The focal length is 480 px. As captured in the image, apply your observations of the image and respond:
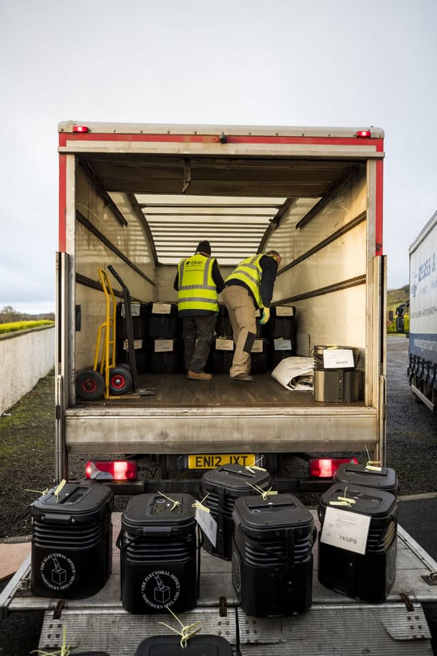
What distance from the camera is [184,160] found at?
3.72m

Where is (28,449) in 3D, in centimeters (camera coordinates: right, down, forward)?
(-247, 157, 626)

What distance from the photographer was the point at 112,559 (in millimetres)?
2656

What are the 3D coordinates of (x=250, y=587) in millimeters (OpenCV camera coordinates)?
(145, 1187, 2211)

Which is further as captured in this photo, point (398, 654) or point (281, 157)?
point (281, 157)

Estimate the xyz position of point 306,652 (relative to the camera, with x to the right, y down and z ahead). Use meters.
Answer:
(0.39, 1.42, 2.11)

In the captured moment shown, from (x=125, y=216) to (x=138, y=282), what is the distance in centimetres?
119

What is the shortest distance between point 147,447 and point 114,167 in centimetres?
246

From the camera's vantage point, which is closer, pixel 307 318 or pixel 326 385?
pixel 326 385

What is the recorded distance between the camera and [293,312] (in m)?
6.32

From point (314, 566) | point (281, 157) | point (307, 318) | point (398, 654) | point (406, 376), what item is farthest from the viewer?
point (406, 376)

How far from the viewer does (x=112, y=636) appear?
2.16m

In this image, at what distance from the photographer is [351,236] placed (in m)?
3.97

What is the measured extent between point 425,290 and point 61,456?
6.27 meters

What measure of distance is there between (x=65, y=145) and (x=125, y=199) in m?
2.79

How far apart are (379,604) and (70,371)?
220 centimetres

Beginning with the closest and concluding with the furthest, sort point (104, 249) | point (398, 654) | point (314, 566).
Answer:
point (398, 654)
point (314, 566)
point (104, 249)

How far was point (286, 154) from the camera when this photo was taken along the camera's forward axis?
10.6 feet

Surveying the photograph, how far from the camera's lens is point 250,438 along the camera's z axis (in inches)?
120

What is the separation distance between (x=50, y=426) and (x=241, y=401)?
5.12m

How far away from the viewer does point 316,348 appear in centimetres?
371

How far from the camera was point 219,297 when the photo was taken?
8578 mm

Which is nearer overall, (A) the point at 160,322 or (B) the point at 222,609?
(B) the point at 222,609
